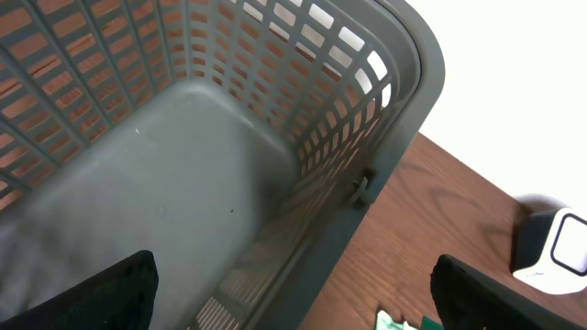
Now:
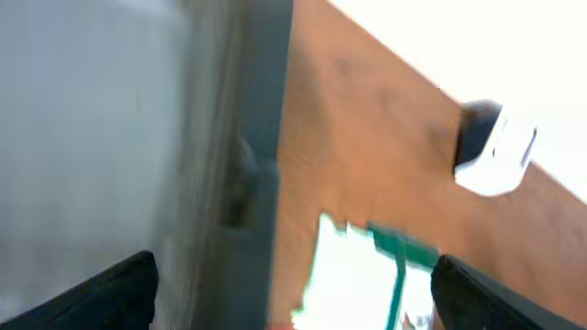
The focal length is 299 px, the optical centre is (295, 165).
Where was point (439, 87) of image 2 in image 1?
[490, 188]
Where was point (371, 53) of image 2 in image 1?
[423, 158]
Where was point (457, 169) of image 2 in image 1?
[515, 271]
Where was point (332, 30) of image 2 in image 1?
hidden
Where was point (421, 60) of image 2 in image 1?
[470, 164]
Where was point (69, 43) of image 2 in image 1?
[191, 153]
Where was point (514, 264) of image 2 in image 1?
out of view
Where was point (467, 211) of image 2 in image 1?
hidden
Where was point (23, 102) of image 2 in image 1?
[156, 196]
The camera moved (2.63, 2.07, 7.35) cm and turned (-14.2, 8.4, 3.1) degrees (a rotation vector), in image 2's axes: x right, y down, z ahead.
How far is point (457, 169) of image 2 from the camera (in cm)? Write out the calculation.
Same point in image 1: (515, 271)
Lens distortion: small
Corrected for the turn = (515, 271) rotated by (14.2, -8.4, -3.1) degrees = (448, 178)
Disparity in x = 448 - 457 = -9 px, too small to triangulate
Depth by eye ≈ 49.8 cm
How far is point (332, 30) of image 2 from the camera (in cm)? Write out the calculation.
Same point in image 1: hidden, so can't triangulate
Depth by eye ≈ 46.4 cm
